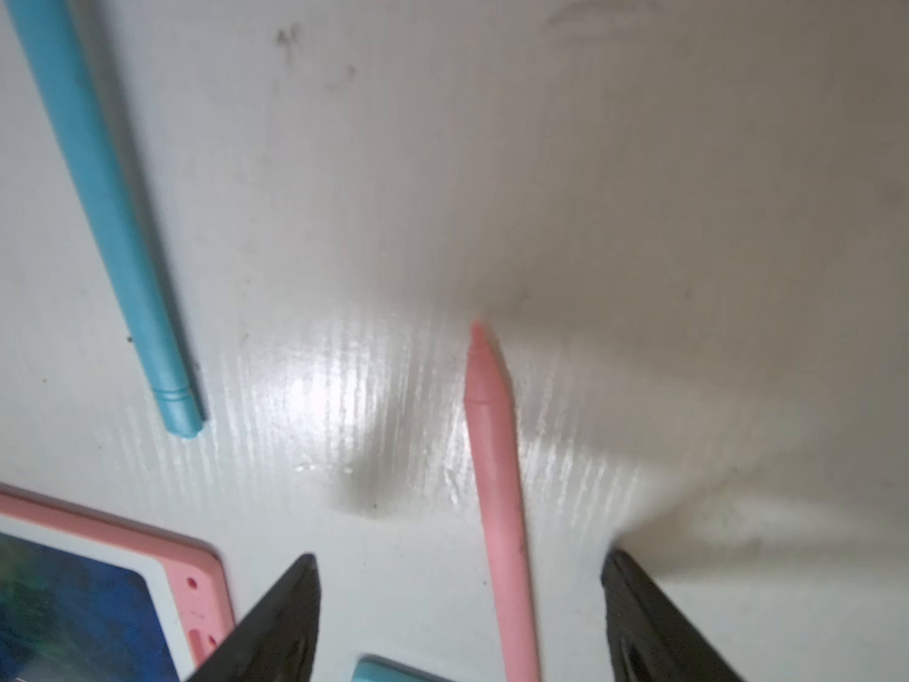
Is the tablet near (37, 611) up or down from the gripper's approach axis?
down
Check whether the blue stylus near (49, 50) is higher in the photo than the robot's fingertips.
yes
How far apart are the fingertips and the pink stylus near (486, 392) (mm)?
~45 mm
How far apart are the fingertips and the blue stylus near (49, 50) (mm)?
~117 mm
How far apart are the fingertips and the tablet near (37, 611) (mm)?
~167 mm
